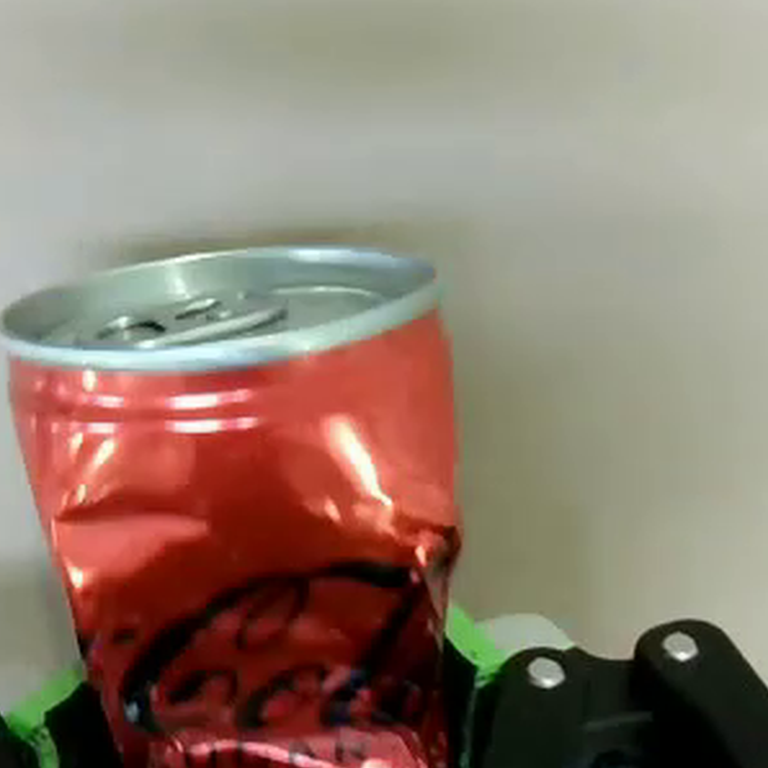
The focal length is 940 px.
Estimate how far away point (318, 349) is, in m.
0.103
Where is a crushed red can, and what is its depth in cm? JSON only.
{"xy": [233, 416], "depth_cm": 10.3}
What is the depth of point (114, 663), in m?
0.107
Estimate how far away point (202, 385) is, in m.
0.103
